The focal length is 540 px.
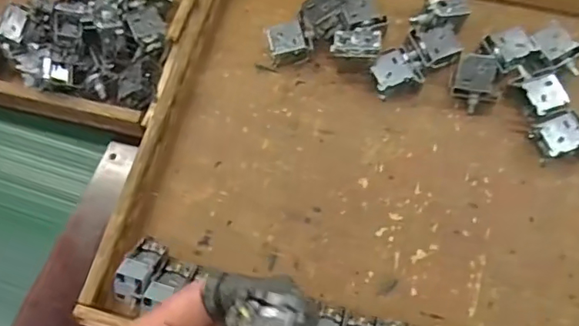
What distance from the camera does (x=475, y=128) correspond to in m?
0.473

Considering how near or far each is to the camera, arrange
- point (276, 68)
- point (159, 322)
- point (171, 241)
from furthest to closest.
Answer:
1. point (276, 68)
2. point (171, 241)
3. point (159, 322)

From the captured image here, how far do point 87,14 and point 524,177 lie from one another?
1.390ft

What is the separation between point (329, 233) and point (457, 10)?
0.224 metres

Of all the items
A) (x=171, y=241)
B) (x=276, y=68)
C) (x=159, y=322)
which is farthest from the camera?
(x=276, y=68)

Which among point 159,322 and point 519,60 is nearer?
point 159,322

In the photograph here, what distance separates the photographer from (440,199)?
0.454 m

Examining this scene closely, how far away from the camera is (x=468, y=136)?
18.56 inches

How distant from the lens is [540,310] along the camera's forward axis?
419 mm

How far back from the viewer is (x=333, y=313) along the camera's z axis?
1.323 feet

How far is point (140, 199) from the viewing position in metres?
0.456

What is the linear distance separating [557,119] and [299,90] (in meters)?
0.219

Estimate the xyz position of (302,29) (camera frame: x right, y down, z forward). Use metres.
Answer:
(0.011, -0.121, 0.490)

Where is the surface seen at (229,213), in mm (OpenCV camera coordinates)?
(-51, 43, 458)

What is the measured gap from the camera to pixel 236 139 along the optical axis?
0.482 meters

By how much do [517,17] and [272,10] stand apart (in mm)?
226

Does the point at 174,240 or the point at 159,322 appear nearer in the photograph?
the point at 159,322

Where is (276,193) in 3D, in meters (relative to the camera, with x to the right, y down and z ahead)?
(-0.011, 0.026, 0.461)

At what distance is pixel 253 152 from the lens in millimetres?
476

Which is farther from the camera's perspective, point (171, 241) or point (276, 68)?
point (276, 68)

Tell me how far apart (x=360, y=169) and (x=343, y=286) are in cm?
10.1

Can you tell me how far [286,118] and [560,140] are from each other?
22.8 cm

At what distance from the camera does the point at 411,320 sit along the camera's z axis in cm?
42.4
